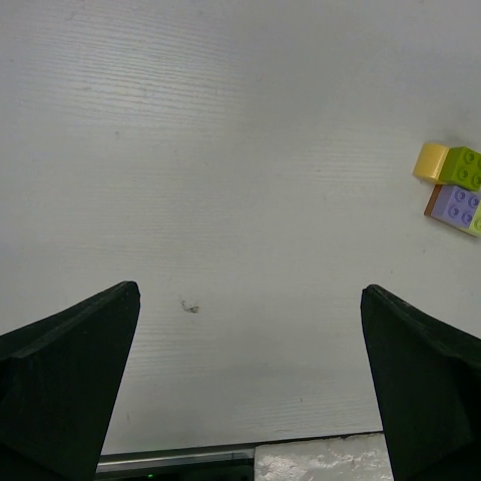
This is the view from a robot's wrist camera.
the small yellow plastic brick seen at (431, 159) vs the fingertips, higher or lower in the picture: higher
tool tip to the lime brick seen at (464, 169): 28.1 centimeters
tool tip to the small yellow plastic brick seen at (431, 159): 28.7 centimeters
